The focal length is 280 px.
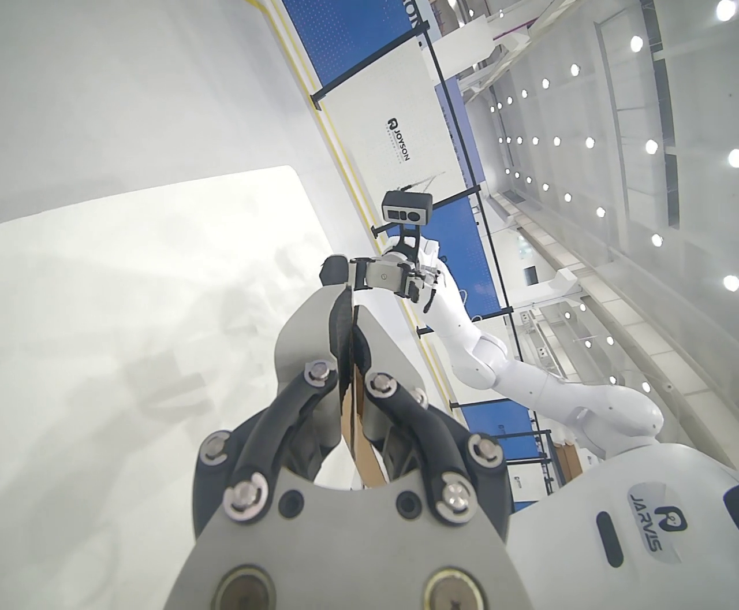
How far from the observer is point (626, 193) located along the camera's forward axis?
13.369 ft

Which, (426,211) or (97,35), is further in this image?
(97,35)

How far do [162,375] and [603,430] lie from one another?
2.383 feet

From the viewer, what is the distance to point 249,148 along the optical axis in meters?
1.532

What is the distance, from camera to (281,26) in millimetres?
2337

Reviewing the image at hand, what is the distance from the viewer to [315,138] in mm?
2393

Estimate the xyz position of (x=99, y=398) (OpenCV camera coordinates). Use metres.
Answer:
(-0.218, 0.077, 0.226)

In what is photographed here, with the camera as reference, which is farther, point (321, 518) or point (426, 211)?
point (426, 211)

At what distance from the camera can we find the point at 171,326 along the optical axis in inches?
11.82

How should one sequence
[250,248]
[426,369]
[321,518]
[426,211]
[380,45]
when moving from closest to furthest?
1. [321,518]
2. [426,211]
3. [250,248]
4. [380,45]
5. [426,369]

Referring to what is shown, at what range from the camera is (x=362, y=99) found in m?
2.479

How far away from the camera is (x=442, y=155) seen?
2.509 meters

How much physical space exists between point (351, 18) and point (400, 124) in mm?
939

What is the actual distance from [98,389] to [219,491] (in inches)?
9.88

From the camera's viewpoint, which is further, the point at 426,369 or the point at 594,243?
the point at 594,243

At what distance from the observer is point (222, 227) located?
404 mm

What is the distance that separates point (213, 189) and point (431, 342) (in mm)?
3584

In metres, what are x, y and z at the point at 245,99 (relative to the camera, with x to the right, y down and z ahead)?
(-0.647, -1.271, 1.610)

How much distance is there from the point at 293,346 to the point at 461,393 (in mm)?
4091

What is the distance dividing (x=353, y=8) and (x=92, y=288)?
10.302 feet

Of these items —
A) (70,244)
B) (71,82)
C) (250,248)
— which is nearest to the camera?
(70,244)

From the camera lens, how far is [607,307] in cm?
470.4

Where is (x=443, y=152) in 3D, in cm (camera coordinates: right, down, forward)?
(82.8, -144.1, 248.9)
